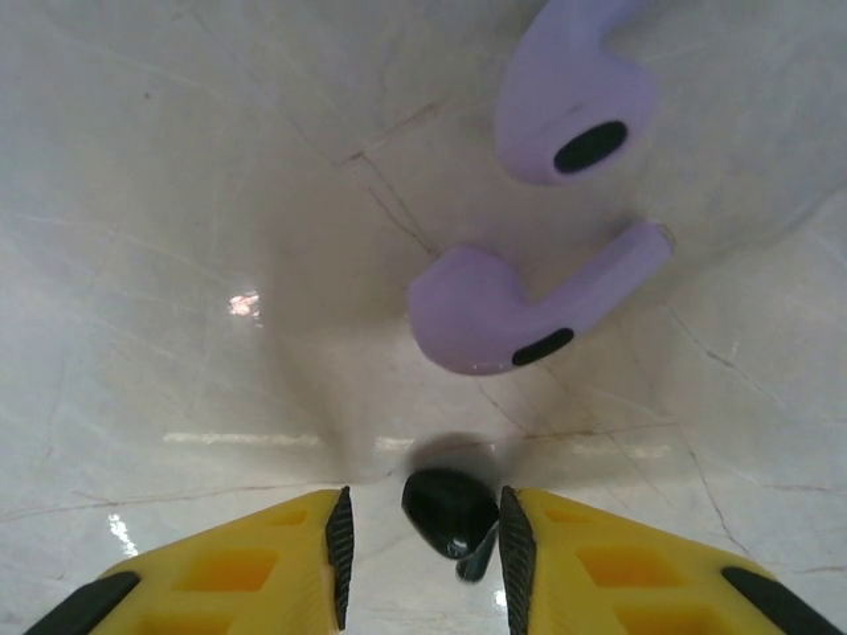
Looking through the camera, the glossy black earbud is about 9.0 centimetres away.
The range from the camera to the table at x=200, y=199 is 6.7 centimetres.
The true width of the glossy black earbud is 1.4 centimetres.
